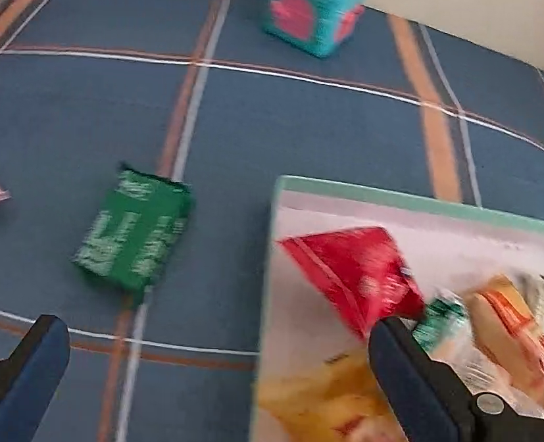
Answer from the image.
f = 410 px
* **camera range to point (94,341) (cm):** 20
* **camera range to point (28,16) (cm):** 33
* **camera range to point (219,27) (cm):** 35
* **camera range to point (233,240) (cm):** 25
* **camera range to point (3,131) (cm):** 25
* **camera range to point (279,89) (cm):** 32
